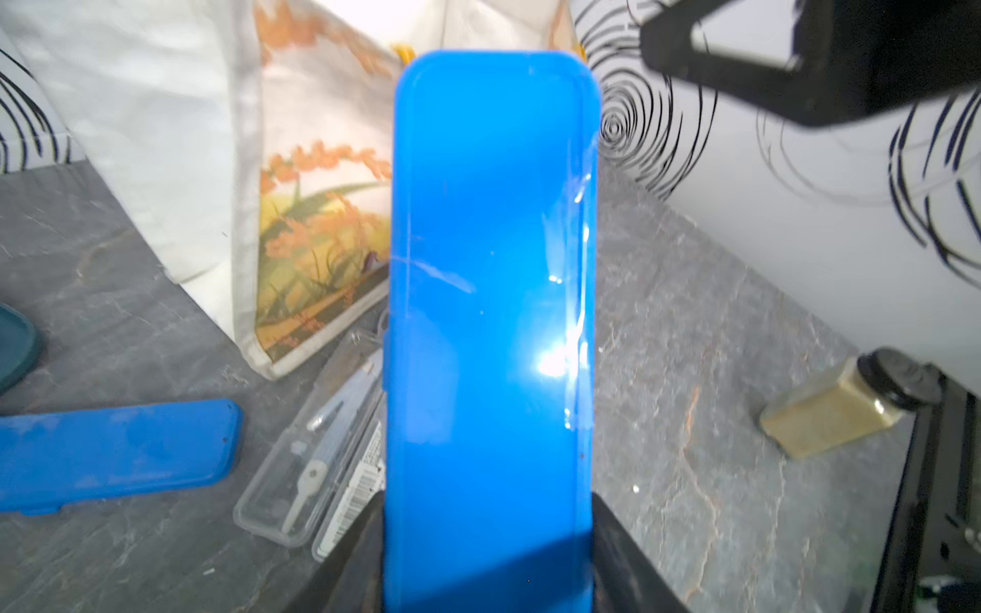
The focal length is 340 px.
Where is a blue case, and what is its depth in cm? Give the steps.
Pixel: (488, 512)
Opposite edges: (388, 331), (592, 334)
Apparent size = sqrt((592 - 388)**2 + (334 - 331)**2) = 204 px
Actual size ~ 4.8 cm
Depth = focal length * actual size / apparent size = 340 * 4.8 / 204 = 8.0 cm
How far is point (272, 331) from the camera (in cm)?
26.2
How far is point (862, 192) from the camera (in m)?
0.40
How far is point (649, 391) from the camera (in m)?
0.32
